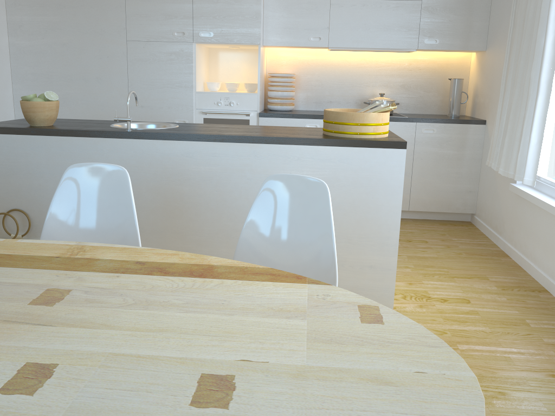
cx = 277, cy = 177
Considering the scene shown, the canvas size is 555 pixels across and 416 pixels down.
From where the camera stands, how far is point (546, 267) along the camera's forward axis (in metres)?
3.06

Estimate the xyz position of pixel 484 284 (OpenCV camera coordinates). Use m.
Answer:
(1.33, 0.68, 3.08)

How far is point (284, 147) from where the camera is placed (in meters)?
2.56

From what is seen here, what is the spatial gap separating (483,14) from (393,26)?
782mm

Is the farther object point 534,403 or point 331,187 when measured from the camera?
point 331,187

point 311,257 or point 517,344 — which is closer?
point 311,257

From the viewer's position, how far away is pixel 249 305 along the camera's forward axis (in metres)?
1.13

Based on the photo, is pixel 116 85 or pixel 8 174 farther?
pixel 116 85

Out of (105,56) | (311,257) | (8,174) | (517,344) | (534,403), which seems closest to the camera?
(311,257)

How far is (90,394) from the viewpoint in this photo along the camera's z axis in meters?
0.80

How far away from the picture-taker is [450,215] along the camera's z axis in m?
4.48

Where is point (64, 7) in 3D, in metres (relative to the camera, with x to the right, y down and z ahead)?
(-1.89, -1.52, 4.27)

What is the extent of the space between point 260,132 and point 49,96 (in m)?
1.23

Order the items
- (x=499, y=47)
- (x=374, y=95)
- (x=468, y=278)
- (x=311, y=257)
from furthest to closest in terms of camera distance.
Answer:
(x=374, y=95) → (x=499, y=47) → (x=468, y=278) → (x=311, y=257)

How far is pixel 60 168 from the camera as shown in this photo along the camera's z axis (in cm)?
267

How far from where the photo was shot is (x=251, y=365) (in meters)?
0.89

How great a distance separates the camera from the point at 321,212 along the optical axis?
175cm

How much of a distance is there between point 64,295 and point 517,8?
11.8 ft

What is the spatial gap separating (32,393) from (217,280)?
0.53 meters

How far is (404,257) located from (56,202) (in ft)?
8.09

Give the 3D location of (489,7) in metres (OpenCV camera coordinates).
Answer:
(1.85, -1.49, 4.20)

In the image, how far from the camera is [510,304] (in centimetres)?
280

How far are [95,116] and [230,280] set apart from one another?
3639mm
